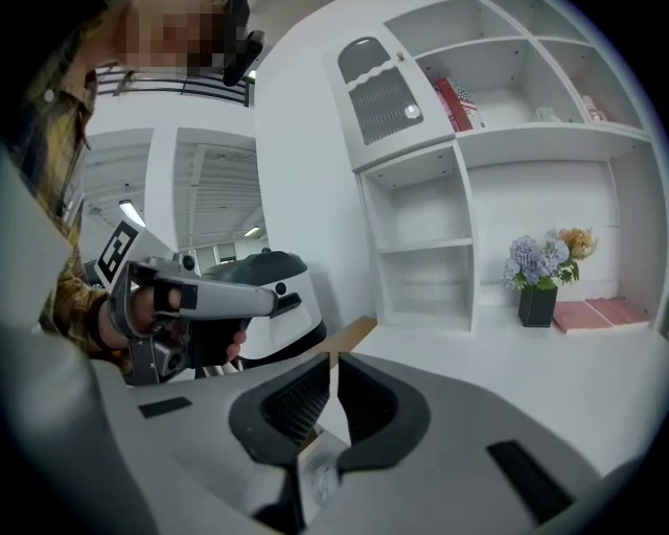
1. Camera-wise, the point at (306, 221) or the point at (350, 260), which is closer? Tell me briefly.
Going with the point at (350, 260).
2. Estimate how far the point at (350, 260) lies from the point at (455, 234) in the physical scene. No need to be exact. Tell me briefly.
Roughly 50 centimetres in a straight line.
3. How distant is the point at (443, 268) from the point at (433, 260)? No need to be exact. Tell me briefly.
Around 5 centimetres, point to point.
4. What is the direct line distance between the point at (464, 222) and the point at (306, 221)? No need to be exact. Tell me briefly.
Best guess: 85 centimetres.
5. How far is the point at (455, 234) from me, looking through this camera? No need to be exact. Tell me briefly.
About 49 centimetres from the camera.
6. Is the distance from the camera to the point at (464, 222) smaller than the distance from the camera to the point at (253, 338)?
yes
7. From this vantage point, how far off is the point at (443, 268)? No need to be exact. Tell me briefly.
I'd say 54 centimetres.
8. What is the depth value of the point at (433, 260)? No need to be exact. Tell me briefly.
Roughly 56 centimetres.
